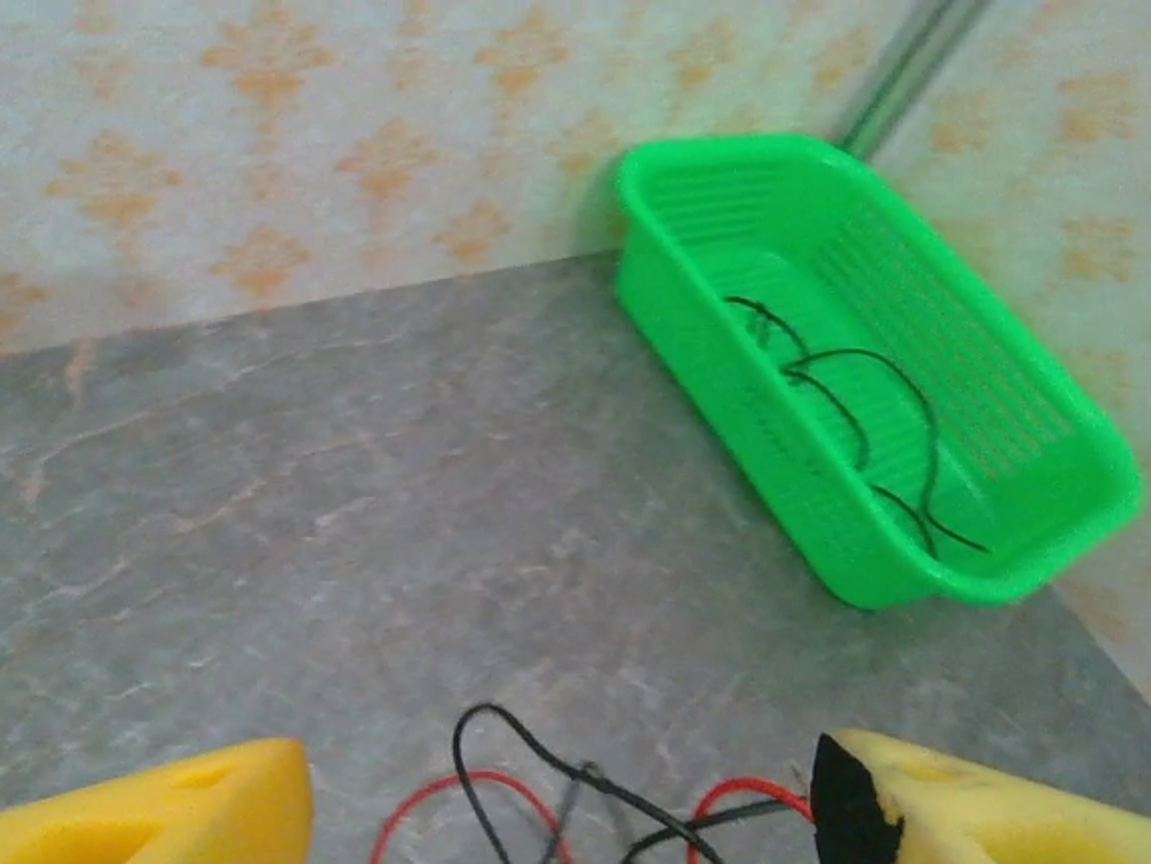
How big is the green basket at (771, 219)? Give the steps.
Physical size ≈ 37.2 cm
Edges: (696, 140), (1031, 588)
Size in the image = √((1031 - 696)² + (588 - 140)²) = 559 px
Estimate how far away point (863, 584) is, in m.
0.472
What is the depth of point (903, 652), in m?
0.503
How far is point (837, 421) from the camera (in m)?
0.598
